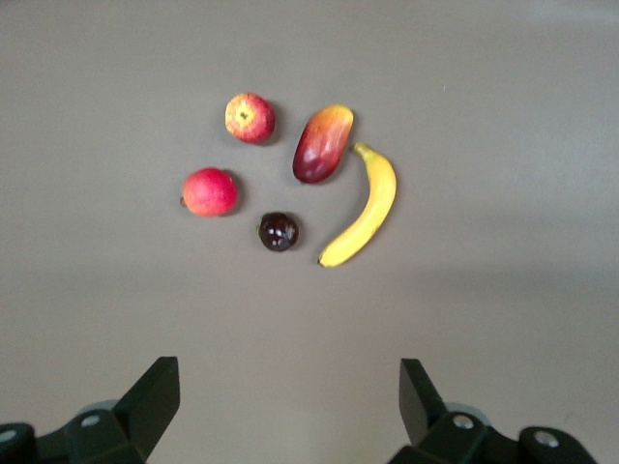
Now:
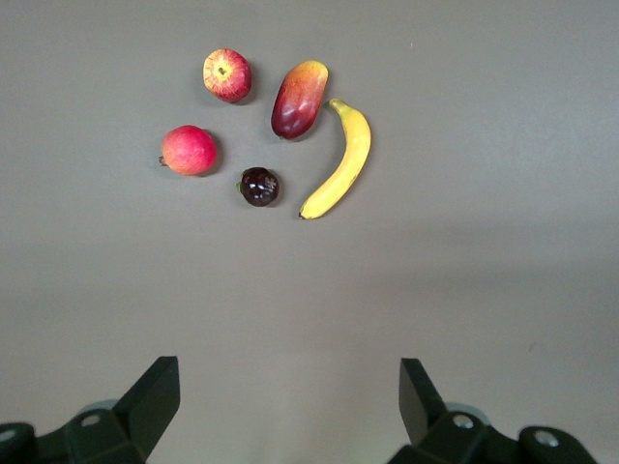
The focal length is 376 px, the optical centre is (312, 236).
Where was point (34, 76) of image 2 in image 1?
[69, 114]
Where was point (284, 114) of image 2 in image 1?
[306, 160]
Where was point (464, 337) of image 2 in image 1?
[491, 400]
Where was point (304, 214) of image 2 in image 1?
[323, 261]
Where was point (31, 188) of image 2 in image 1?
[62, 219]
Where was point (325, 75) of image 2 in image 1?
[350, 120]
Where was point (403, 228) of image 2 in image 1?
[428, 280]
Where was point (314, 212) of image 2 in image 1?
[334, 260]
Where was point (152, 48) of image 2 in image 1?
[179, 88]
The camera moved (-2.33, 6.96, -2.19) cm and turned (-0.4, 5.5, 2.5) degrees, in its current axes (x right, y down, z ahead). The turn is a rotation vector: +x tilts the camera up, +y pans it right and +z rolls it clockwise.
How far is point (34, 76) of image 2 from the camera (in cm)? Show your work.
In image 1: (69, 114)
Lens distortion: small
Corrected for the turn = (69, 114) rotated by (0.4, -5.5, -2.5) degrees = (8, 115)
Parallax in y = 115 - 76 = 39 px
Pixels from centre = 115 - 236 = -121 px
Depth = (focal length × move down - pixels from centre × move ahead) / parallax = (376 × 6.96 - (-121) × (-2.19)) / 39 = (2616.96 - 264.99) / 39 = 2351.97 / 39 = 60.3 cm
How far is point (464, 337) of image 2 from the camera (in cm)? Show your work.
In image 1: (491, 400)
Lens distortion: small
Corrected for the turn = (491, 400) rotated by (0.4, -5.5, -2.5) degrees = (455, 384)
Parallax in y = 384 - 337 = 47 px
Pixels from centre = 384 - 236 = 148 px
Depth = (focal length × move down - pixels from centre × move ahead) / parallax = (376 × 6.96 - 148 × (-2.19)) / 47 = (2616.96 - (-324.12)) / 47 = 2941.08 / 47 = 62.6 cm
